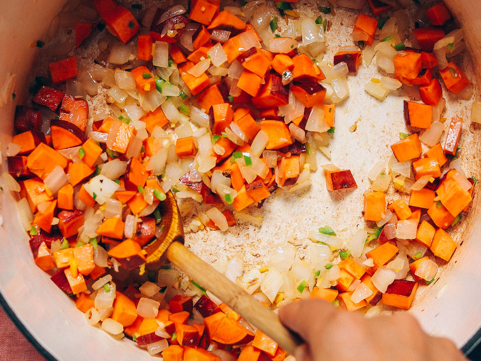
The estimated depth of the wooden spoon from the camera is 14 inches.
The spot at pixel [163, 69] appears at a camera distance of 16 inches.
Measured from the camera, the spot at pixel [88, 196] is 15 inches away.
